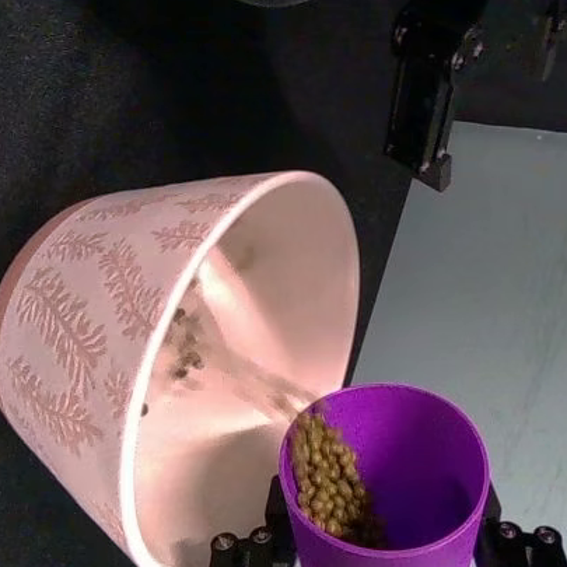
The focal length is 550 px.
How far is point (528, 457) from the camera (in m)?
0.708
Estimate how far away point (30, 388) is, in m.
0.151
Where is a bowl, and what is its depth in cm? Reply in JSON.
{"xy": [65, 324], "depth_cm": 14.3}
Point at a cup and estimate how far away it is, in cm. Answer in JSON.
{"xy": [406, 464], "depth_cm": 16.4}
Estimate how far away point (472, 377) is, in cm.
75.1
